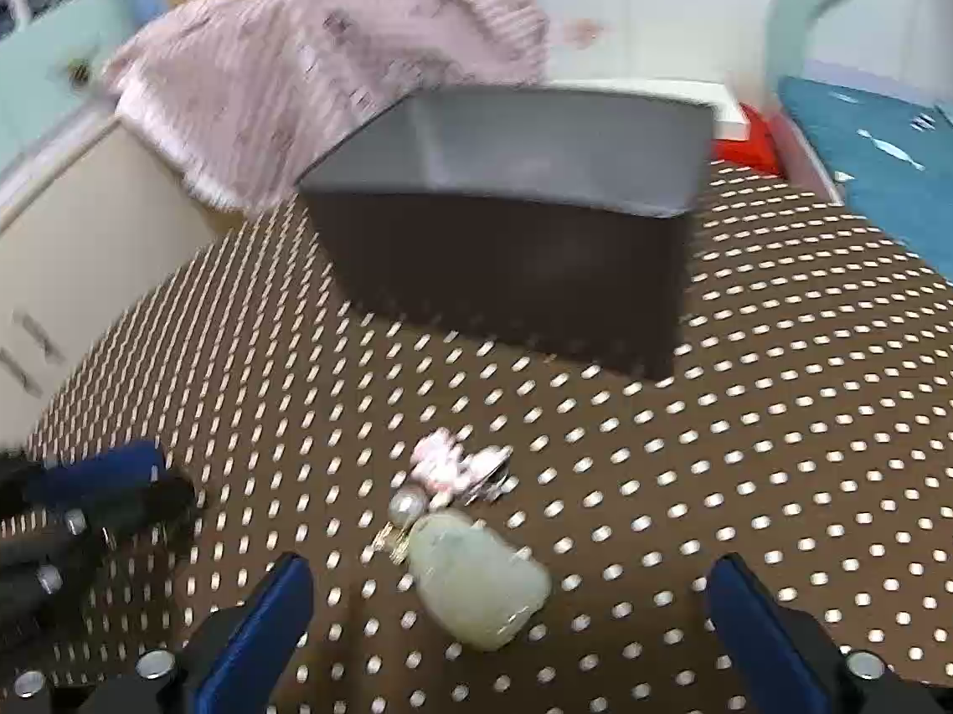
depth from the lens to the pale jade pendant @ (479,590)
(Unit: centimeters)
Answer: 13.4 cm
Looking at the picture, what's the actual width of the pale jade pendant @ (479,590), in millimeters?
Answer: 30 mm
